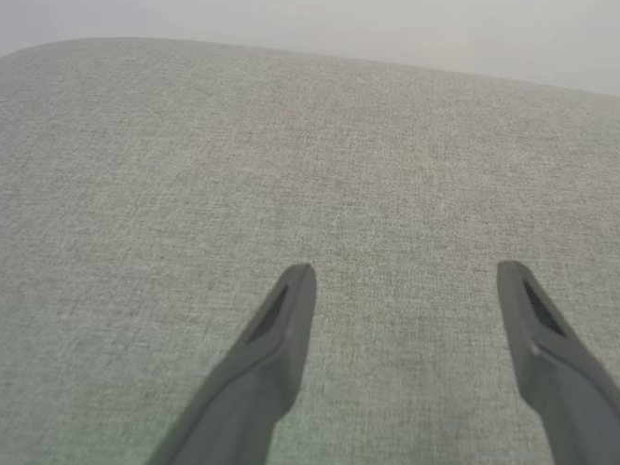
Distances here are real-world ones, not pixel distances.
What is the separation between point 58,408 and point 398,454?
103 mm

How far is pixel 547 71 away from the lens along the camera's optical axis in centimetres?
49.7

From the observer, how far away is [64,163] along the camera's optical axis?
0.25 meters

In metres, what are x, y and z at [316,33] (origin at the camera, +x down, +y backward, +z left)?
(-0.228, -0.531, -0.008)

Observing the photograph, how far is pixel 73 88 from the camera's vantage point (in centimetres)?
31.2

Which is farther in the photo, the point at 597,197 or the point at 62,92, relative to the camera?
the point at 62,92

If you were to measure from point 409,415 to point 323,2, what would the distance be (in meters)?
0.48

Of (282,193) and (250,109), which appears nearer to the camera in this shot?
(282,193)

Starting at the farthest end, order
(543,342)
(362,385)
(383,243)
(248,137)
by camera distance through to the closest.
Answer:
(248,137), (383,243), (362,385), (543,342)

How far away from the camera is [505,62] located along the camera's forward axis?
502 mm

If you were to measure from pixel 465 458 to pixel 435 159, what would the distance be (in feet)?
0.49

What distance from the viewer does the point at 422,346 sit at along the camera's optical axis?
154 mm

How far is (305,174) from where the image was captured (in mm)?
226

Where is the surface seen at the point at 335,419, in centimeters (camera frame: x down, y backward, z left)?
(5.7, -14.1, -0.8)

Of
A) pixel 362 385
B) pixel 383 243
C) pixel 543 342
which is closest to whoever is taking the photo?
pixel 543 342

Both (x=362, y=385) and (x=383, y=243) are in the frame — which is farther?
(x=383, y=243)

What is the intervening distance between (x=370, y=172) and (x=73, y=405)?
0.15 meters

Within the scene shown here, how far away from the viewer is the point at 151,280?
18.5 cm

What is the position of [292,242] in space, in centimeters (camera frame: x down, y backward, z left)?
(0.4, -19.3, 0.7)

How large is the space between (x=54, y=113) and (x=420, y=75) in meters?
0.23

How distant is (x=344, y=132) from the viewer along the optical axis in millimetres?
255

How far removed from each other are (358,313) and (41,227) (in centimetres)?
13.8

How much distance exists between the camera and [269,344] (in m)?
0.09
